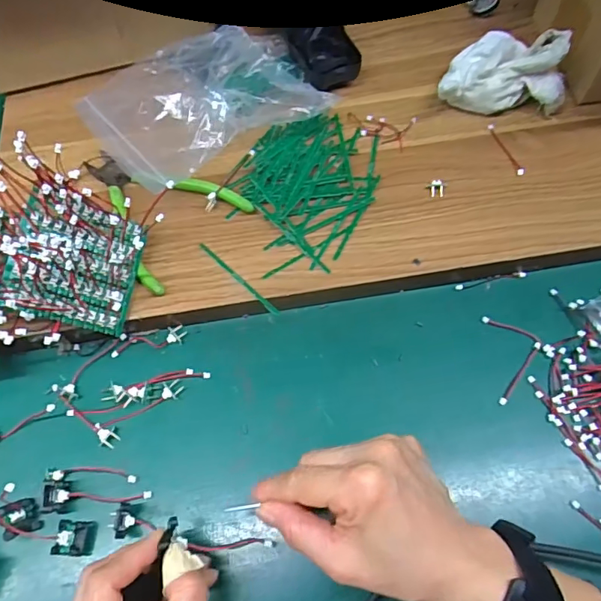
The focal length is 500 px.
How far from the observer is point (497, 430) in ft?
1.173

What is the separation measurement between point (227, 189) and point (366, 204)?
0.372ft

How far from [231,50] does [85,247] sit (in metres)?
0.227

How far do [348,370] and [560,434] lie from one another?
6.13 inches

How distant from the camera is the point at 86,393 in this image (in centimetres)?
36.8

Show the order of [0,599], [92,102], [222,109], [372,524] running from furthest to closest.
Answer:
[92,102], [222,109], [0,599], [372,524]

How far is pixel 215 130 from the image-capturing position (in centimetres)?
39.6

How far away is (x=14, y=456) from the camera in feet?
1.154

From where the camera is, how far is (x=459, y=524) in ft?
0.877

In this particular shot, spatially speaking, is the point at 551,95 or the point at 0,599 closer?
the point at 0,599

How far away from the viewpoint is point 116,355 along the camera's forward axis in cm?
38.1

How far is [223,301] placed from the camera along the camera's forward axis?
0.375 m

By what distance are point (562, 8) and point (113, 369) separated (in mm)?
498

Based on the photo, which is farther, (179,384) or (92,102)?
(92,102)

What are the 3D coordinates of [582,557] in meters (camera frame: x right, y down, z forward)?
(0.180, 0.164, 0.318)

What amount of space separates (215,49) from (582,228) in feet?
1.141

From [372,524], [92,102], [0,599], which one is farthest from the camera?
[92,102]

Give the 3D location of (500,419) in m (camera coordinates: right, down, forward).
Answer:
(0.145, 0.086, 0.360)

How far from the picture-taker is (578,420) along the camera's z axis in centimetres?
35.5

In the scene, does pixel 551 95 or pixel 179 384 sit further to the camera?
pixel 551 95

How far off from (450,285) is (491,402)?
0.097 m

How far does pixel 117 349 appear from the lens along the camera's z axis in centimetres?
38.3

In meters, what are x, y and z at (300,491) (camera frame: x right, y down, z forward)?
(0.000, 0.101, 0.264)
